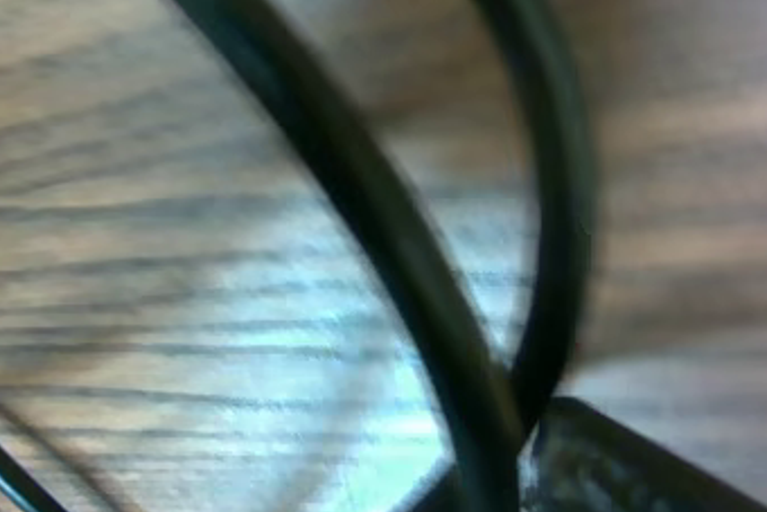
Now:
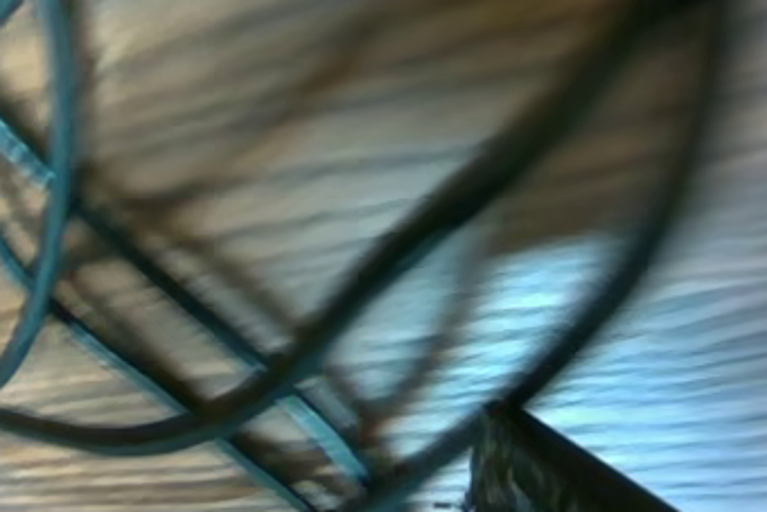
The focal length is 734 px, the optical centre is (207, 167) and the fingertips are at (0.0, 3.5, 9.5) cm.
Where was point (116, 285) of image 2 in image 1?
out of view
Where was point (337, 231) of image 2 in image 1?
[173, 444]
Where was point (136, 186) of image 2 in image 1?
out of view
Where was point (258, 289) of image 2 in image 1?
[91, 477]
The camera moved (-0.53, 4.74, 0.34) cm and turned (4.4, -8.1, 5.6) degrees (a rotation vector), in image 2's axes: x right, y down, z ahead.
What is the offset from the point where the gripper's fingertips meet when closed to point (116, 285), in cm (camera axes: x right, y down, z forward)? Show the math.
Same point in image 1: out of view, so can't triangulate
Estimated depth ≈ 13.8 cm
Right of the camera = (x - centre x) × depth / focal length = (116 - 207) × 13.8 / 734 = -1.7 cm
Down from the camera = (y - centre y) × depth / focal length = (285 - 167) × 13.8 / 734 = 2.2 cm
Offset = (right, down, depth) - fingertips = (-1.7, 2.2, 13.8) - (0.0, 3.5, 9.5) = (-1.7, -1.3, 4.3) cm
Is that point where the fingertips would close? no
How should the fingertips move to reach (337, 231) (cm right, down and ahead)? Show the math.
Same point in image 1: (173, 444)
Lens distortion: small
Without the rotation = (173, 444) rotated by (-4.4, 8.1, -5.6) degrees = (309, 509)
Disparity in y = 509 - 231 = 278 px
Pixels from centre = 509 - 167 = 342 px
Depth = (focal length × move down - pixels from centre × move ahead) / disparity = (734 × 4.74 - 342 × 0.34) / 278 = (3479.16 - 116.28) / 278 = 3362.88 / 278 = 12.1 cm
Right of the camera = (x - centre x) × depth / focal length = (337 - 207) × 12.1 / 734 = 2.1 cm
Down from the camera = (y - centre y) × depth / focal length = (231 - 167) × 12.1 / 734 = 1.1 cm
Offset = (right, down, depth) - fingertips = (2.1, 1.1, 12.1) - (0.0, 3.5, 9.5) = (2.1, -2.4, 2.6) cm
Is that point where the fingertips would close? no
